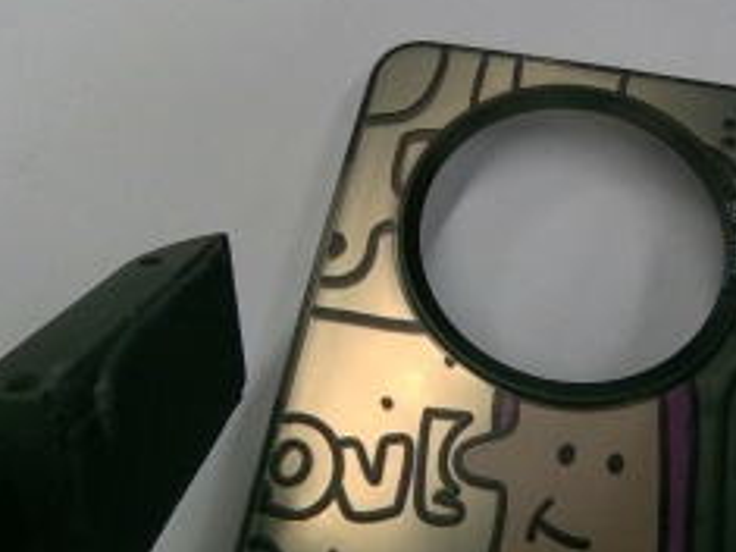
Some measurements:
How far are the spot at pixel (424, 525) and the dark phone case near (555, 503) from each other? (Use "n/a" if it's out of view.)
1.8 cm.

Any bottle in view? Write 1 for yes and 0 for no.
0

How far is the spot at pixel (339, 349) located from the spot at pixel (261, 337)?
2.1 cm.

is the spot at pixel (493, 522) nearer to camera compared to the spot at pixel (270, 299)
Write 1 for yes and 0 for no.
1

